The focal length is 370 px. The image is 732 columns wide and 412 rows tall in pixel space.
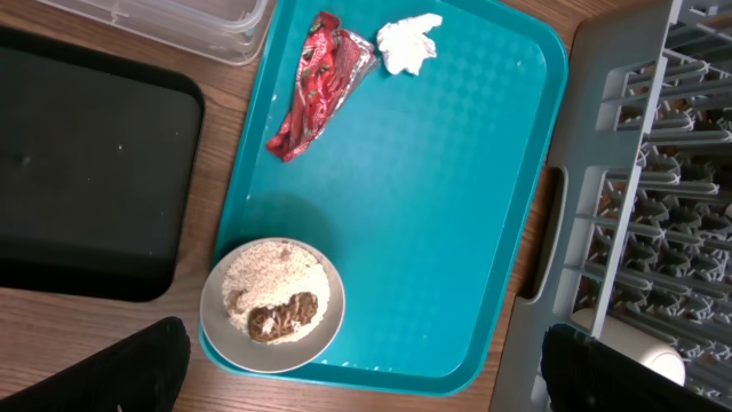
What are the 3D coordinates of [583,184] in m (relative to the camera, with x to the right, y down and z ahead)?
(0.221, -0.023, 0.377)

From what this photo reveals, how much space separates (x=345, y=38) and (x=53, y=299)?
33.7 centimetres

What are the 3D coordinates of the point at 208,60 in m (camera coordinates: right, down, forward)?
(-0.139, -0.129, 0.324)

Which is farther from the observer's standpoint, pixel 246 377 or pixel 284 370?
pixel 246 377

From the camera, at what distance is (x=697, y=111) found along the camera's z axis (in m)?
0.419

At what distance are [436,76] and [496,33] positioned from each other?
0.270 ft

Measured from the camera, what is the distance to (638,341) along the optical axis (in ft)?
1.131

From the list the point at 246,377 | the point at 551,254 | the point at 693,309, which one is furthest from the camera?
the point at 693,309

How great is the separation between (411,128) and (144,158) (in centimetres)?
24.6

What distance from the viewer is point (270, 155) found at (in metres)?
0.344

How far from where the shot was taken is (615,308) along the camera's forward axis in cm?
45.2

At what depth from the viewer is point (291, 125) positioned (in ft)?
1.099

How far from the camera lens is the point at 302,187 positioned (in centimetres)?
35.5

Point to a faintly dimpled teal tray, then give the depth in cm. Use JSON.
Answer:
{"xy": [435, 229], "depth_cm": 39.4}

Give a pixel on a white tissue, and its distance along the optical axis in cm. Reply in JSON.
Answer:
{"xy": [408, 42], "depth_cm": 33.7}

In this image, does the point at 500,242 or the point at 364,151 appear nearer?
the point at 364,151

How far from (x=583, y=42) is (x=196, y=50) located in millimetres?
393

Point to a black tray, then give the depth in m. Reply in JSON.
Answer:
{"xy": [79, 172], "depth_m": 0.309}

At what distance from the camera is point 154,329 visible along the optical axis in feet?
0.274

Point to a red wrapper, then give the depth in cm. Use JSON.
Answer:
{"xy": [318, 85], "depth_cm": 33.1}

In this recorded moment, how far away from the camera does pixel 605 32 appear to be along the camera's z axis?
37.7cm
